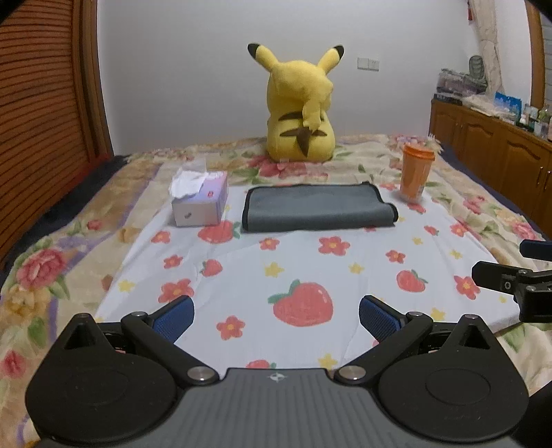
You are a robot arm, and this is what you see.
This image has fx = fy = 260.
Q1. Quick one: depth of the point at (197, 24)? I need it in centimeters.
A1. Maybe 121cm.

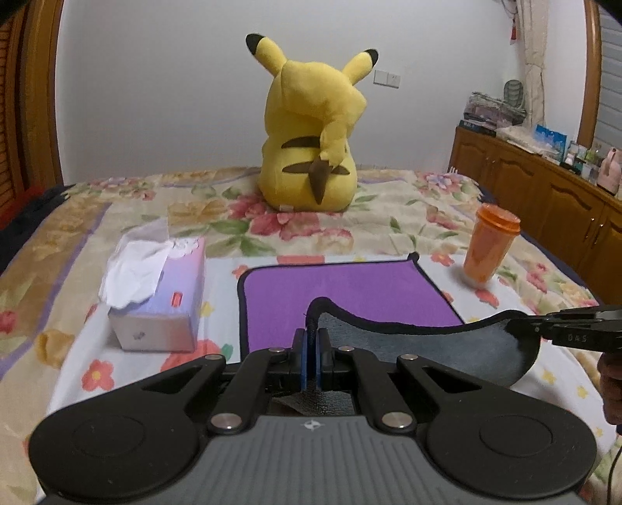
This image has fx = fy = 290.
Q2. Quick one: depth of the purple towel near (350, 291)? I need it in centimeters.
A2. Maybe 40cm.

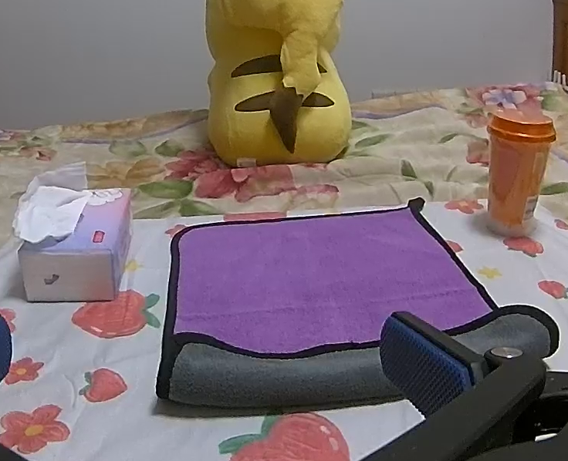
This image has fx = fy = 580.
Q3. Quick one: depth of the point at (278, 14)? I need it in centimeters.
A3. Maybe 81cm.

